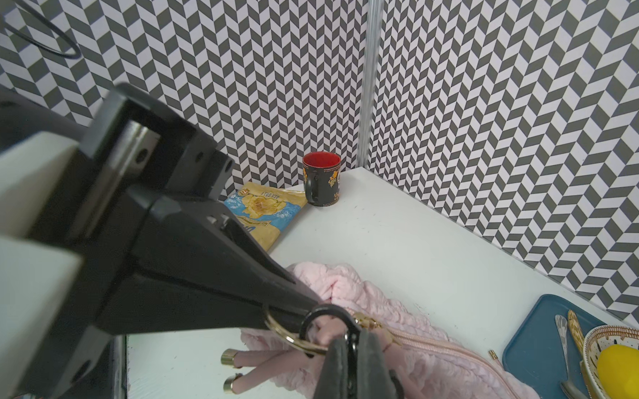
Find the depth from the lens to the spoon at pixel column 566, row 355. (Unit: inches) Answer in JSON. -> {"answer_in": 13.6}
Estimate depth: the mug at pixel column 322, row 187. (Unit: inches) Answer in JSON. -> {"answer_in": 23.7}
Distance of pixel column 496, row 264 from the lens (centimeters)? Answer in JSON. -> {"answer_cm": 50.3}
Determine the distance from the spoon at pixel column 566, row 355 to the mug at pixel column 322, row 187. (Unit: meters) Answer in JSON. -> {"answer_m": 0.509}
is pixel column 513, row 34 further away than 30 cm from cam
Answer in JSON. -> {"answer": true}
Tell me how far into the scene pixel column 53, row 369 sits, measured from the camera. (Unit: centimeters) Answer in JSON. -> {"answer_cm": 8.0}
